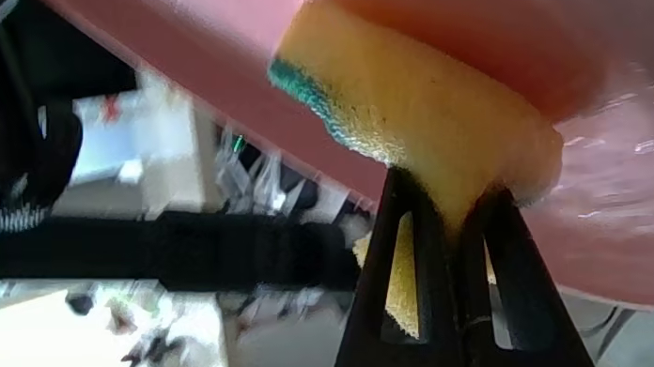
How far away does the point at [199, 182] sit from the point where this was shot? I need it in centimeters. 127.7 centimeters
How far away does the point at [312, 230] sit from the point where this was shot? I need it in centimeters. 60.1 centimeters
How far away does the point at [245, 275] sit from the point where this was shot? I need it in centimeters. 56.8 centimeters
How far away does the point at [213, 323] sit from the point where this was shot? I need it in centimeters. 148.5 centimeters
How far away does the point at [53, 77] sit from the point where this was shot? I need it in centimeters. 129.3 centimeters
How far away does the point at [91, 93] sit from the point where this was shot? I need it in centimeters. 136.6 centimeters
